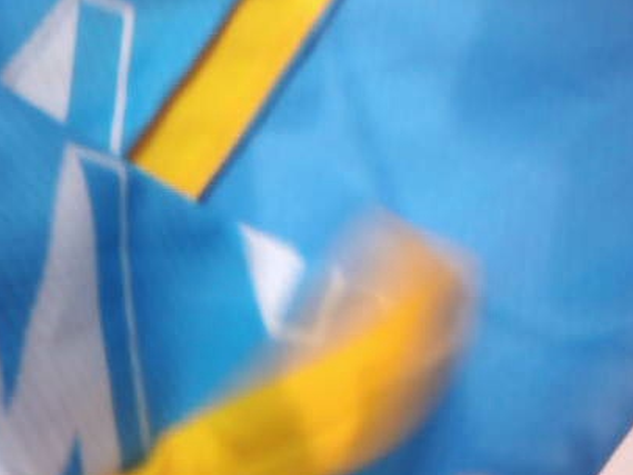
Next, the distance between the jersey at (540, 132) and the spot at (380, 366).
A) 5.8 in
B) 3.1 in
B
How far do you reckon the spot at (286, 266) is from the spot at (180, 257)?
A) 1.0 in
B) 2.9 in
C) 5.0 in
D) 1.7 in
A
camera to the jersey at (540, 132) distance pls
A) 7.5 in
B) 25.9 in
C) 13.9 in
A
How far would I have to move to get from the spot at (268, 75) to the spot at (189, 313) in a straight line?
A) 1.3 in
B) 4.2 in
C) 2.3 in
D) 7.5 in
C
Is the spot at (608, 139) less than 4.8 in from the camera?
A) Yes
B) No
B
